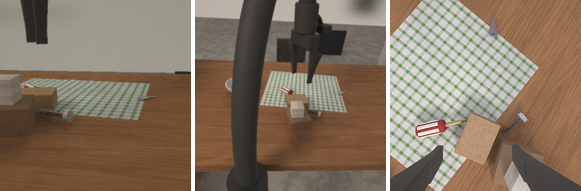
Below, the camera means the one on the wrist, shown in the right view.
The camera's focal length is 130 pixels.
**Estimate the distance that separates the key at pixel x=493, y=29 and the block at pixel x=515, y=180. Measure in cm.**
Close to 26 cm.

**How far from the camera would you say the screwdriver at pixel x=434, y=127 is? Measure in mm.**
Depth: 218 mm.

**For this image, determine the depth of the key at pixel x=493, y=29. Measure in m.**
Its depth is about 0.25 m.

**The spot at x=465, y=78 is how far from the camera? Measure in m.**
Roughly 0.25 m from the viewpoint.

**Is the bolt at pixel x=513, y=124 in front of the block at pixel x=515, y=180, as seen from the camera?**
nope

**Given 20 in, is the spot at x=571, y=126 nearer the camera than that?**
yep

